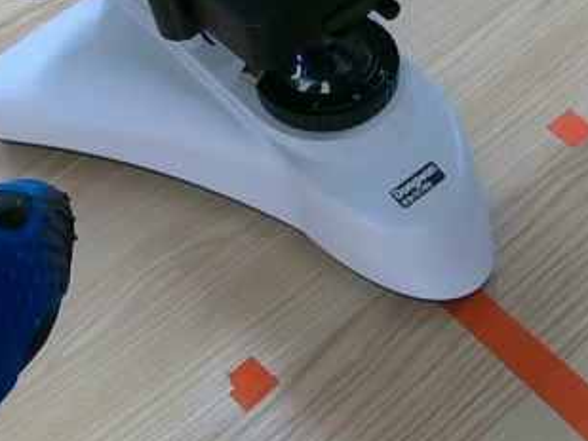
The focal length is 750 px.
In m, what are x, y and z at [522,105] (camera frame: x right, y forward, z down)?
(0.125, 0.409, -0.063)

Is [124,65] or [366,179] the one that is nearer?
[366,179]

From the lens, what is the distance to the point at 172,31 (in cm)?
23.0

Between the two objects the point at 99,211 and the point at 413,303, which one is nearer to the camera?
the point at 413,303

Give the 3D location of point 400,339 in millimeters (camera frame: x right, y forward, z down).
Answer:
(49, 342, 54)

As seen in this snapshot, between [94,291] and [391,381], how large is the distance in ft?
0.504

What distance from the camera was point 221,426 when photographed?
0.330 meters

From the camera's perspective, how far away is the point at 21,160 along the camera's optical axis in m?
0.431

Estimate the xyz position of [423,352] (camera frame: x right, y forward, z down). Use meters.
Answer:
(0.058, 0.338, 0.060)

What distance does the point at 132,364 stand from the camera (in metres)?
0.352

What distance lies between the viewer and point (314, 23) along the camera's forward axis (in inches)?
8.22

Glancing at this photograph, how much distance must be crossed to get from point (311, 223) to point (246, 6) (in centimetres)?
14.8

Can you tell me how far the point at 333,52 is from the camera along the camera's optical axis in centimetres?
32.4

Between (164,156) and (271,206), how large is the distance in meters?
0.063

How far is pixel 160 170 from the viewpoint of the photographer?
389 millimetres

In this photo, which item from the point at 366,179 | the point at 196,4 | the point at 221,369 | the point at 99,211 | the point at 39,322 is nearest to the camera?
the point at 39,322

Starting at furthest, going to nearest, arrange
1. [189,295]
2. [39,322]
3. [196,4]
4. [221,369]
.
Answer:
[189,295]
[221,369]
[196,4]
[39,322]

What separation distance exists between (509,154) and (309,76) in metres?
0.131

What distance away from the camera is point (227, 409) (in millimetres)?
334

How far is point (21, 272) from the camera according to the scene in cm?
10.0

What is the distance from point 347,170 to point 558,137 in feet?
0.462

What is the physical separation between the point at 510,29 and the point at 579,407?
0.230 m

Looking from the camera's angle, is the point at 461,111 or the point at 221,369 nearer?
the point at 221,369
